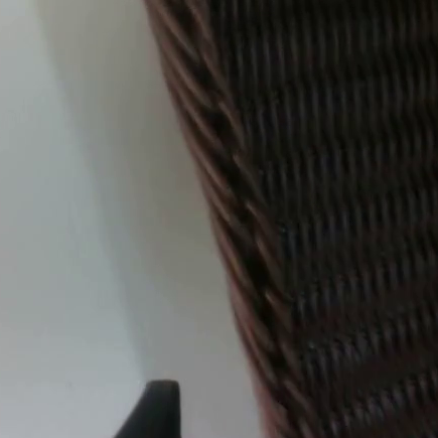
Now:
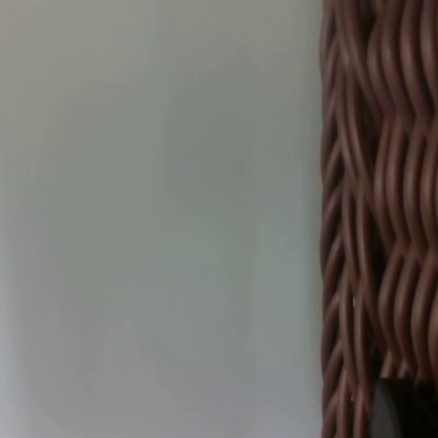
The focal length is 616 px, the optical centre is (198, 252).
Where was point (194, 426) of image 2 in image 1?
out of view
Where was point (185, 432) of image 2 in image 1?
out of view
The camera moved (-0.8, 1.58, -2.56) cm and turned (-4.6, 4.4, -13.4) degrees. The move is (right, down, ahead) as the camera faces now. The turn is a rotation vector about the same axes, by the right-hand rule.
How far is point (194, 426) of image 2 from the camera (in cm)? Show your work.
Match in image 1: out of view, so can't triangulate
Depth by eye ≈ 27.2 cm
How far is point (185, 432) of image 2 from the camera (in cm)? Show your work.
Match in image 1: out of view, so can't triangulate
Depth by eye ≈ 27.1 cm
